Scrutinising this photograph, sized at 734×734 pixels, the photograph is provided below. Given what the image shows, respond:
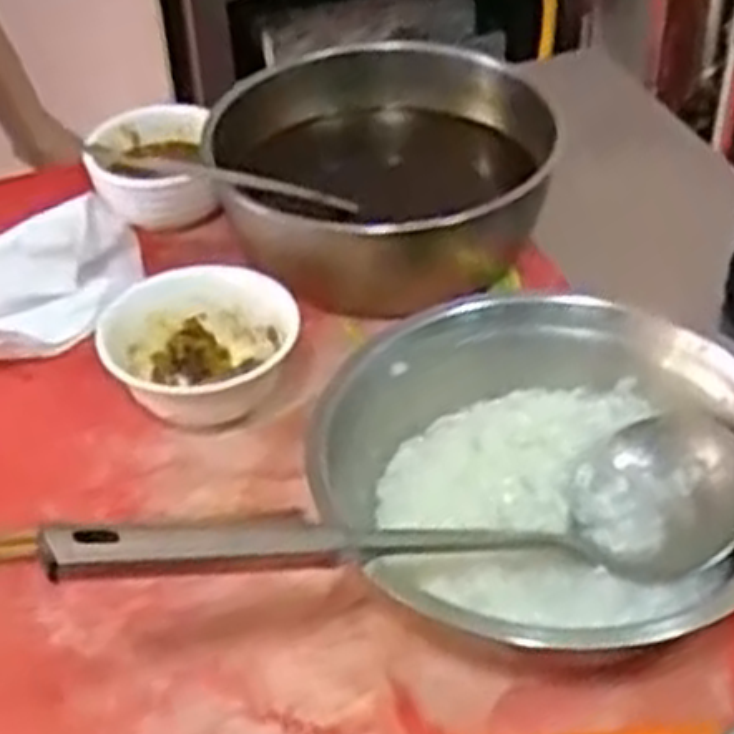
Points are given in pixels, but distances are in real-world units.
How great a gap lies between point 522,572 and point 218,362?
245mm

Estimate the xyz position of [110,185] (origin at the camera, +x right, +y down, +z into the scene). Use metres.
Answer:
(-0.165, -0.117, 0.816)

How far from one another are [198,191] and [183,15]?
1.047 meters

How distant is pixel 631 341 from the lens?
0.664 meters

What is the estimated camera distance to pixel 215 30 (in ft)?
5.879

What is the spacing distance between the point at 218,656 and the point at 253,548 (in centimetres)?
10.4

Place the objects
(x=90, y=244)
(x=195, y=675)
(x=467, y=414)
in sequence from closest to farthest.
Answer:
(x=195, y=675) → (x=467, y=414) → (x=90, y=244)

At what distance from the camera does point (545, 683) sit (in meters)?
0.579

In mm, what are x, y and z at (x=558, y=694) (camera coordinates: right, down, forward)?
(88, 150, 574)

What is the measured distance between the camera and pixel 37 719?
57.5 centimetres

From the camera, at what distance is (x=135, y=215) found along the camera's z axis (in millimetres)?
831

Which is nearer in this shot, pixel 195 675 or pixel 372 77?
pixel 195 675

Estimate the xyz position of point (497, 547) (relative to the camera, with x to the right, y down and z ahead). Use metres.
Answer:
(0.061, 0.085, 0.593)

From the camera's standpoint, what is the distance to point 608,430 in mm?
659

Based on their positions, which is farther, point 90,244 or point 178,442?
point 90,244

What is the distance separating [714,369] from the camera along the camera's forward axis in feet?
2.087

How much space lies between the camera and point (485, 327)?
67.7 centimetres

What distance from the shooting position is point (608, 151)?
197.6 centimetres

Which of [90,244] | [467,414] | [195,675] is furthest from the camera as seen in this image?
[90,244]

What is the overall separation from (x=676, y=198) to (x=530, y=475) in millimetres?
1493

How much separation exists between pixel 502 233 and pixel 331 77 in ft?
0.641

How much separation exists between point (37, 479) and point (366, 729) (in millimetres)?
233
